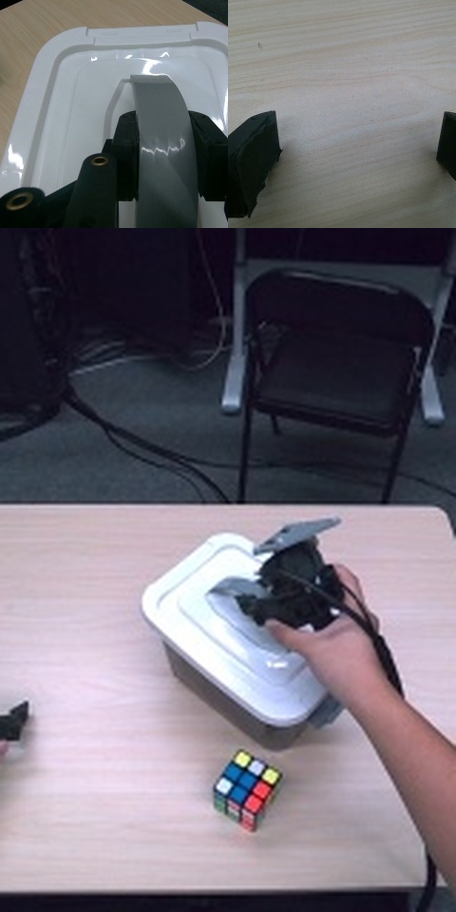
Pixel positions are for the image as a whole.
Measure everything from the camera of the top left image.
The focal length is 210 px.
The camera sees the grey handle near (162, 138) at a depth of 84mm.
The scene depth at the spot at pixel (162, 196) is 78mm.
From the lens, the spot at pixel (179, 214) is about 78mm away.
In camera coordinates, the spot at pixel (133, 159) has a depth of 77mm.
In this image, the depth of the spot at pixel (140, 140) is roughly 84mm.
